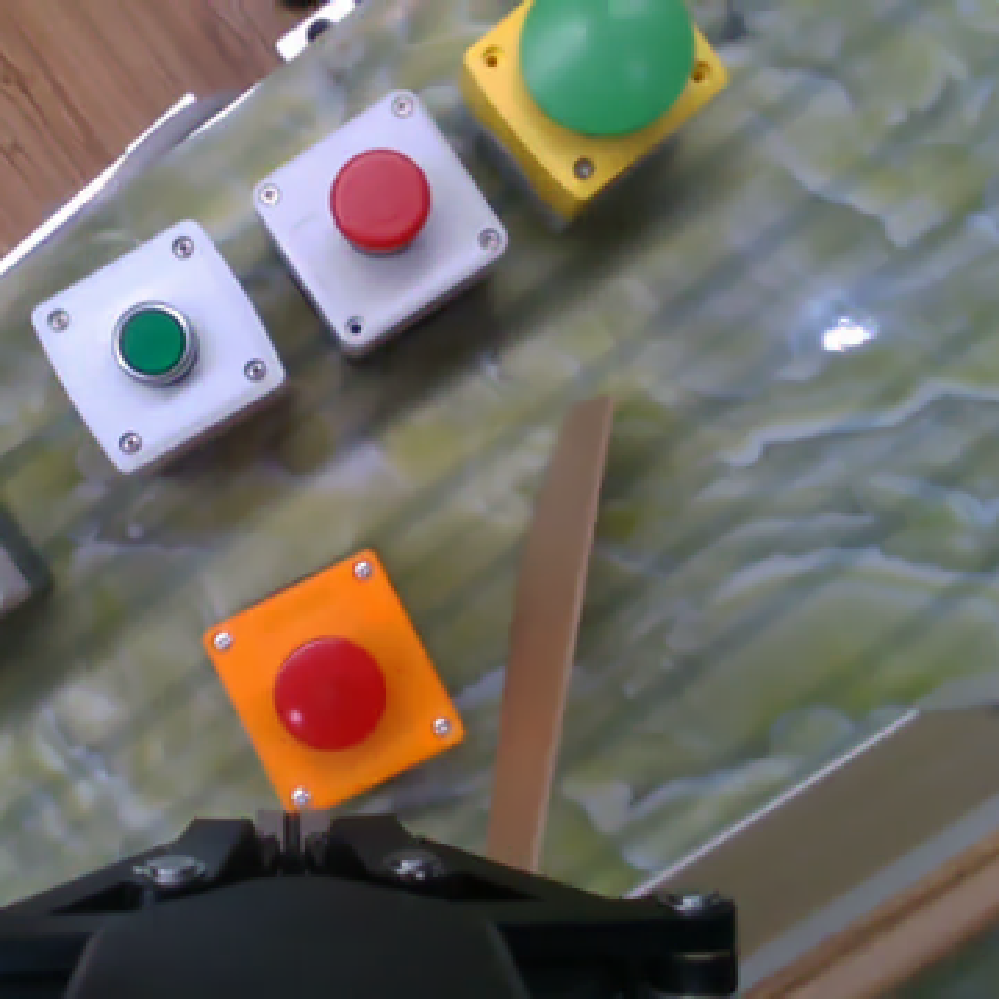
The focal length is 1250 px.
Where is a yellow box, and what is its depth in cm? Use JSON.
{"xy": [550, 151], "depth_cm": 45.5}
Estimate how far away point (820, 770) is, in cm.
50.4
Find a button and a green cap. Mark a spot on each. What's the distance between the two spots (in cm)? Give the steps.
Button: at (328, 695), depth ≈ 43.5 cm
Green cap: at (606, 51), depth ≈ 43.2 cm
Offset in the image plane ≈ 24.2 cm
Depth offset = 43.5 − 43.2 = 0.3 cm
Distance = √(offset in the image plane² + depth offset²) = √(24.2² + 0.3²) = 24.2 cm
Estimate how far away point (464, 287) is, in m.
0.471
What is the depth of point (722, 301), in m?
0.517
